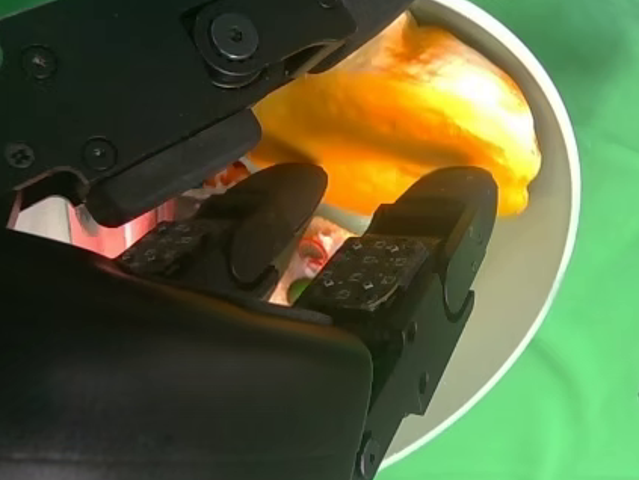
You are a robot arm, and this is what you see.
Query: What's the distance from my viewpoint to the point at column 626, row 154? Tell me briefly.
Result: From the viewpoint of this photo, the point at column 626, row 154 is 315 mm away.
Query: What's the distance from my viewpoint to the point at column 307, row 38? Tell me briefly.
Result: From the viewpoint of this photo, the point at column 307, row 38 is 85 mm away.
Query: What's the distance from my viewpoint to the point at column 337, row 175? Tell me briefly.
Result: From the viewpoint of this photo, the point at column 337, row 175 is 189 mm away.
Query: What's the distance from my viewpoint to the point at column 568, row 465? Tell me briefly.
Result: From the viewpoint of this photo, the point at column 568, row 465 is 496 mm away.
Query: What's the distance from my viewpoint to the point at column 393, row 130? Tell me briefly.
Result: From the viewpoint of this photo, the point at column 393, row 130 is 172 mm away.
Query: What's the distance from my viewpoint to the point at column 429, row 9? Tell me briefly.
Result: From the viewpoint of this photo, the point at column 429, row 9 is 157 mm away.
